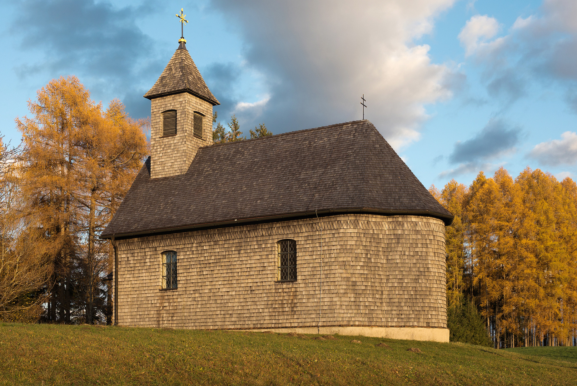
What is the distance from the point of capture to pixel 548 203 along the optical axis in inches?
1407

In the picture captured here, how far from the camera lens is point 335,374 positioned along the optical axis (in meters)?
11.9

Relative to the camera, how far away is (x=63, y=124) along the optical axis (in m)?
31.5

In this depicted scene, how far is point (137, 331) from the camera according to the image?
15.8 metres

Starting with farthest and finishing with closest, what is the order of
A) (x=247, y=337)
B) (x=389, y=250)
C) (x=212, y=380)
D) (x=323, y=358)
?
(x=389, y=250) > (x=247, y=337) > (x=323, y=358) > (x=212, y=380)

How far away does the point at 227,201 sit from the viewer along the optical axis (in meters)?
21.6

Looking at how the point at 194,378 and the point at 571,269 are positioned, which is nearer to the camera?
the point at 194,378

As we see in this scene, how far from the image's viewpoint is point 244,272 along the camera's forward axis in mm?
20359

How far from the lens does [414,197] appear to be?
19.3 metres

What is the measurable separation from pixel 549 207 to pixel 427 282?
18771 millimetres

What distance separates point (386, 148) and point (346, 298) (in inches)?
247

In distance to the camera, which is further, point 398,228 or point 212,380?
point 398,228

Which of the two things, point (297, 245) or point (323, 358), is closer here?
point (323, 358)

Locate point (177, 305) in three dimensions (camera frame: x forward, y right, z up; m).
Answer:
(21.39, -4.37, -4.39)

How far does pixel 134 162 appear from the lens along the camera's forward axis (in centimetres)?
3338

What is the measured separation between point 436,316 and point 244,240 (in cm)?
741

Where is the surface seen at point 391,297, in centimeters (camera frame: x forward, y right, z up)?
(1862, 350, -358)

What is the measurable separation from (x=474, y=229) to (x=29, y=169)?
91.0 ft

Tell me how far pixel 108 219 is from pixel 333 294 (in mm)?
17584

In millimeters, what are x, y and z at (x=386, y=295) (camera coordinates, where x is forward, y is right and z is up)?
(18641, 3343, -3483)

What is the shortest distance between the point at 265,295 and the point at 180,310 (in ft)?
12.5

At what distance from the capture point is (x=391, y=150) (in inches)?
842

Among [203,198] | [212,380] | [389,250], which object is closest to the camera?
[212,380]
